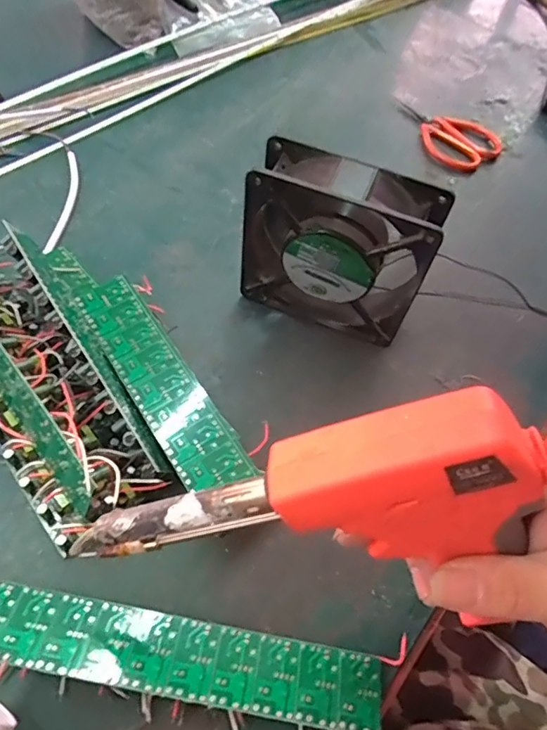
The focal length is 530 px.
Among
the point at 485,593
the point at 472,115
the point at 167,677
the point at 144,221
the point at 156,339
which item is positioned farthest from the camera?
the point at 472,115

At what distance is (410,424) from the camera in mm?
171

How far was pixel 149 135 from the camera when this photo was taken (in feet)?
1.64

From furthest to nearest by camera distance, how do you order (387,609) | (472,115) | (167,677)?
(472,115) > (387,609) > (167,677)

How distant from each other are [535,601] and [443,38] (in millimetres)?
716

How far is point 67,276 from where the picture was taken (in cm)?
38.2

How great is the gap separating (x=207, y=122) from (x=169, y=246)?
177 millimetres

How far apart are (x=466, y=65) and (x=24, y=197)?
1.778 ft

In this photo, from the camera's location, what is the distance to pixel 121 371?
0.33m

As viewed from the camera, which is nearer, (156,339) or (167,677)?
(167,677)

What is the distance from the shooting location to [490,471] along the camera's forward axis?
0.16m

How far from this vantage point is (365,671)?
26.3 centimetres

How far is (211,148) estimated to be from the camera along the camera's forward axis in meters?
0.51

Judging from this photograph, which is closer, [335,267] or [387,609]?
[387,609]

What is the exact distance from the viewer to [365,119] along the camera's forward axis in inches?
21.16

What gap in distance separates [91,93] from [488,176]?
40.1 centimetres

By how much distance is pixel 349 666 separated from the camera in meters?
0.26

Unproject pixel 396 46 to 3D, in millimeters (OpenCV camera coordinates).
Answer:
(156, -404, 667)

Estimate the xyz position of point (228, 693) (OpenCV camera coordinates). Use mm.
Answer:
(-21, 154, 247)

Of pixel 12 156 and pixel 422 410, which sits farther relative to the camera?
pixel 12 156

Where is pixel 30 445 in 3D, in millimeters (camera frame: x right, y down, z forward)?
(-142, 47, 308)

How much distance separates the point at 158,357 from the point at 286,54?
1.602 ft

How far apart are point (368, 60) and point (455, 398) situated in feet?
1.93
